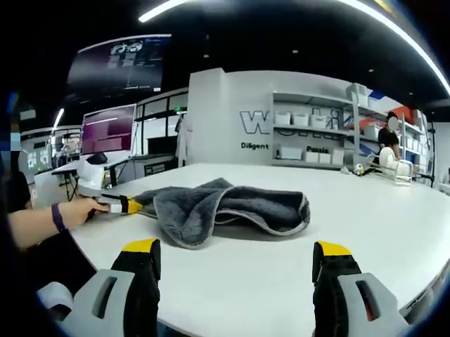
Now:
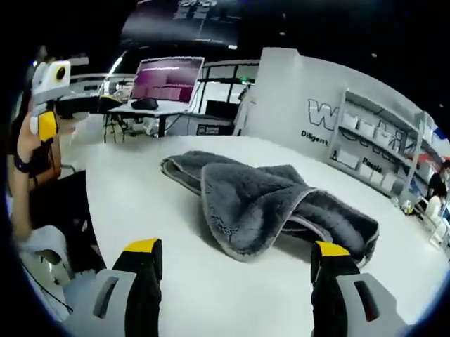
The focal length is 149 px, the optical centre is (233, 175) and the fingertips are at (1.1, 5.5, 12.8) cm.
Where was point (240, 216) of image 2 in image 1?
[185, 221]
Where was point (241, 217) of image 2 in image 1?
[186, 221]
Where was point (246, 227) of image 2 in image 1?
[190, 226]
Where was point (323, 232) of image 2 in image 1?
[249, 214]
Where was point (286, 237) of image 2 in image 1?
[229, 228]
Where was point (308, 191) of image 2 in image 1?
[225, 190]
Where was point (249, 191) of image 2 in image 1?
[187, 203]
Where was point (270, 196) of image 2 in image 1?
[202, 202]
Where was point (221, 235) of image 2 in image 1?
[175, 235]
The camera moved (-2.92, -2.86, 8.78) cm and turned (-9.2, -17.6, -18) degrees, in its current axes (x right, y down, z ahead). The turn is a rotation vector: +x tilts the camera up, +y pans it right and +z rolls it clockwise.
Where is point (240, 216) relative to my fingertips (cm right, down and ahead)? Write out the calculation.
Match in image 1: (185, 221)
Lens distortion: small
Without the rotation = (185, 221) rotated by (9.2, 17.6, 18) degrees = (225, 186)
Parallax in y = 186 − 216 = -30 px
Pixels from centre = 186 − 175 = 11 px
Depth = (focal length × move down − pixels from centre × move ahead) ÷ parallax = (149 × (-2.86) − 11 × 8.78) ÷ (-30) = (-426.14 − 96.58) ÷ (-30) = -522.72 ÷ (-30) = 17.4 cm
Right of the camera ≈ 0.8 cm
Down from the camera ≈ 5.0 cm
From the fingertips = (right, down, depth) − fingertips = (0.8, 5.0, 17.4) − (1.1, 5.5, 12.8) = (-0.3, -0.5, 4.6) cm
Between the fingers? no
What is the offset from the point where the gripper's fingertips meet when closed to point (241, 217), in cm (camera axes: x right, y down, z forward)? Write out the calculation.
Match in image 1: (186, 221)
Lens distortion: small
Without the rotation = (186, 221) rotated by (9.2, 17.6, 18) degrees = (226, 186)
Parallax in y = 186 − 217 = -31 px
Pixels from centre = 186 − 175 = 11 px
Depth = (focal length × move down − pixels from centre × move ahead) ÷ parallax = (149 × (-2.86) − 11 × 8.78) ÷ (-31) = (-426.14 − 96.58) ÷ (-31) = -522.72 ÷ (-31) = 16.9 cm
Right of the camera ≈ 0.9 cm
Down from the camera ≈ 5.0 cm
From the fingertips = (right, down, depth) − fingertips = (0.9, 5.0, 16.9) − (1.1, 5.5, 12.8) = (-0.2, -0.5, 4.1) cm
Between the fingers? no
